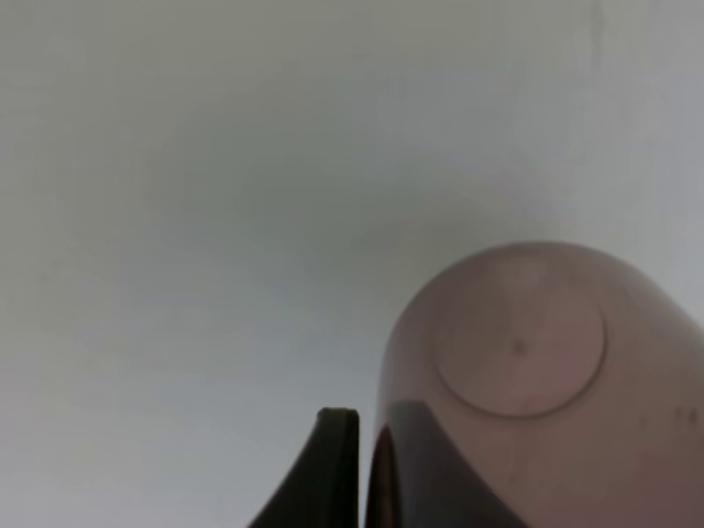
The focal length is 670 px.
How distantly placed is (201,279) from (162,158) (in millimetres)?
33

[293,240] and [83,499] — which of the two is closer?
[293,240]

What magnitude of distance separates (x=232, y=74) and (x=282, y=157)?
0.023 meters

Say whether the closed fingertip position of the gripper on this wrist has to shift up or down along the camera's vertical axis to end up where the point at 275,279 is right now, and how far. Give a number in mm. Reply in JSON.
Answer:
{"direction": "up", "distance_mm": 27}

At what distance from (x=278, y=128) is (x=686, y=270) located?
11.7 cm

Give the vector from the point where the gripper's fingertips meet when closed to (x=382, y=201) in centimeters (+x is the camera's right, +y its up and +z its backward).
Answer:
(0.3, 4.8, -5.2)

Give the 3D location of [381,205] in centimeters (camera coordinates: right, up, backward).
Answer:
(0.6, 1.7, -17.6)

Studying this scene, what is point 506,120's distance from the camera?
17.1 cm

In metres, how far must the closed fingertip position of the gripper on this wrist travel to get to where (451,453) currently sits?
0.026

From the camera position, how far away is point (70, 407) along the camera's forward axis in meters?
0.189

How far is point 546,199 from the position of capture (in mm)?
177

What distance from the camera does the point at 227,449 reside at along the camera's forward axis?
196 mm

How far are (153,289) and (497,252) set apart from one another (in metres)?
0.093

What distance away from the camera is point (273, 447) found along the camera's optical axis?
0.643 feet

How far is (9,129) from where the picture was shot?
166mm

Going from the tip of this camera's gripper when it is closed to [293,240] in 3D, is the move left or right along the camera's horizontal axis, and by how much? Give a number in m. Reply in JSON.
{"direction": "left", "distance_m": 0.021}

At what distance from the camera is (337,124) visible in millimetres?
169

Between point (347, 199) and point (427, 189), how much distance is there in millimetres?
21

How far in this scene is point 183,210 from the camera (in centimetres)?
17.4

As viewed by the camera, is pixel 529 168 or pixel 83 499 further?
pixel 83 499

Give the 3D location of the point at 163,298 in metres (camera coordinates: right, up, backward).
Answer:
(-0.053, -0.008, -0.181)

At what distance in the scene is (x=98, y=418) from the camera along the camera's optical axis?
0.626 feet

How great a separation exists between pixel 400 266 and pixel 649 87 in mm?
77

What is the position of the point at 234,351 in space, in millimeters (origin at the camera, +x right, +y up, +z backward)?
(-34, -23, -187)
